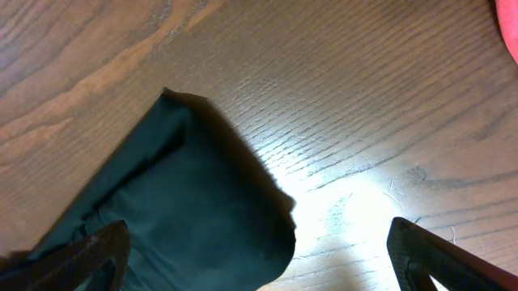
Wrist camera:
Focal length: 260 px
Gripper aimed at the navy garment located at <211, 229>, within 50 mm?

Nope.

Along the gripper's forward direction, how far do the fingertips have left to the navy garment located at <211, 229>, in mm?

106 mm along the approach axis.

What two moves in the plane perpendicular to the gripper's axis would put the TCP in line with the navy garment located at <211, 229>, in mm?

You'd move 40 mm left and 92 mm down.

